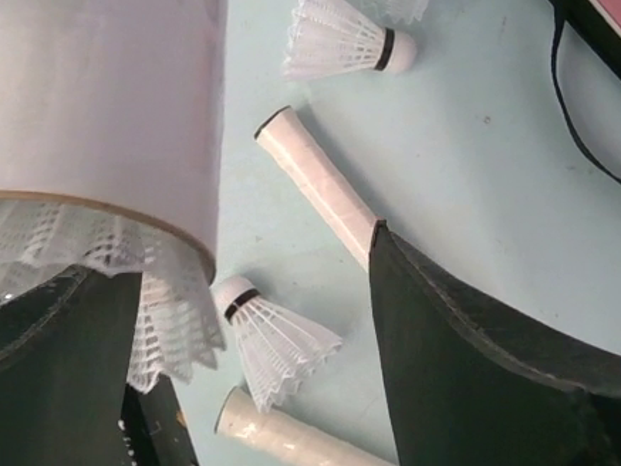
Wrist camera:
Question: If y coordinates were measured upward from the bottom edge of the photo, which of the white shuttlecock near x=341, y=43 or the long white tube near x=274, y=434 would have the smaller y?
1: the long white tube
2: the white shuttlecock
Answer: 1

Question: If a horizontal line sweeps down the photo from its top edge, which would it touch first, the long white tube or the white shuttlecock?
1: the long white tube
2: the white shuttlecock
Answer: 2

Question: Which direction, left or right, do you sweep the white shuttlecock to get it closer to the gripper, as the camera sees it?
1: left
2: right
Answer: 1

